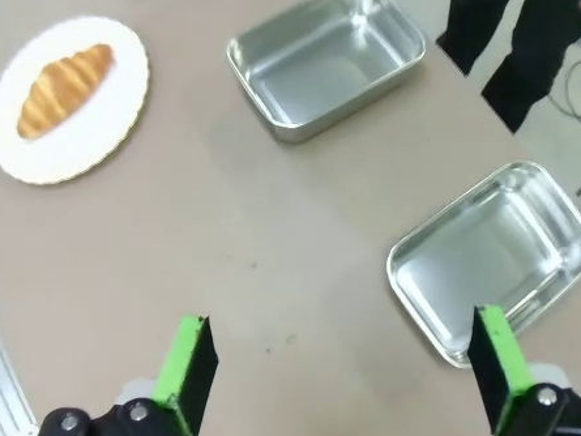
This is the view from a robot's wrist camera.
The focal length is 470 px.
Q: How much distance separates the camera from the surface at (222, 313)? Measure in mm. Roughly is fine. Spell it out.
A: four hundred forty-one millimetres
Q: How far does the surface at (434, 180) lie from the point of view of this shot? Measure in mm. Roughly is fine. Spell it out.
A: four hundred sixty millimetres
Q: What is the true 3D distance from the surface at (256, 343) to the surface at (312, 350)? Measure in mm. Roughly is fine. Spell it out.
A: fifty-three millimetres
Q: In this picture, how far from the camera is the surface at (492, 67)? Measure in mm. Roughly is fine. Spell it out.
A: one thousand five hundred seven millimetres
